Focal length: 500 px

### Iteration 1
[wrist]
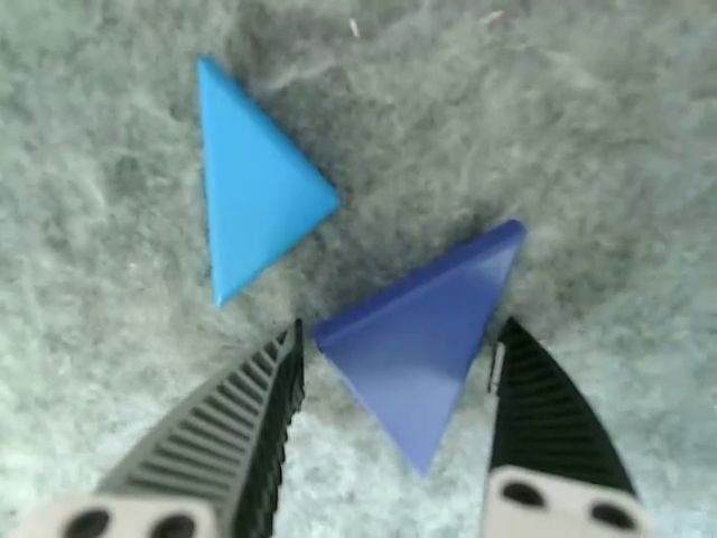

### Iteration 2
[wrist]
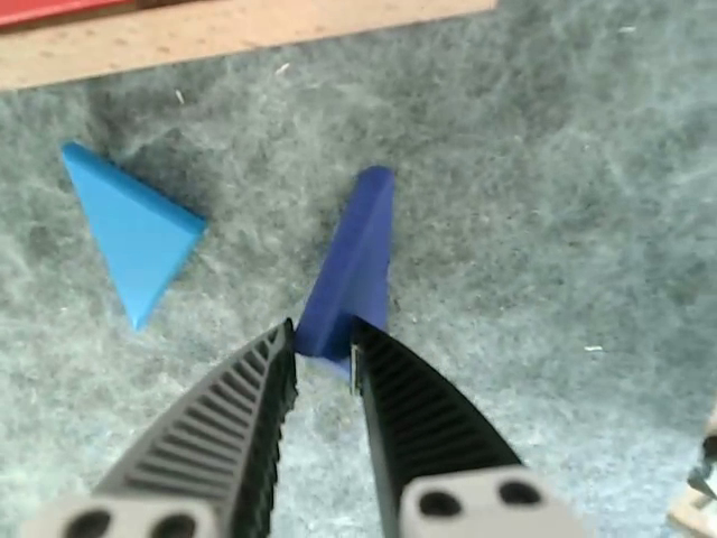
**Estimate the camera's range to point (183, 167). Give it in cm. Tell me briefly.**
I'd say 12.0cm.

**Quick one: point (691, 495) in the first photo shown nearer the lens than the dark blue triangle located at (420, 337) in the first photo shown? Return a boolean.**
false

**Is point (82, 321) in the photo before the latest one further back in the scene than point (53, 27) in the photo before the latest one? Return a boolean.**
true

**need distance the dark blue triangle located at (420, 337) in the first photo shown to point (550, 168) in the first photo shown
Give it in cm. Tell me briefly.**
Just about 4.4cm.

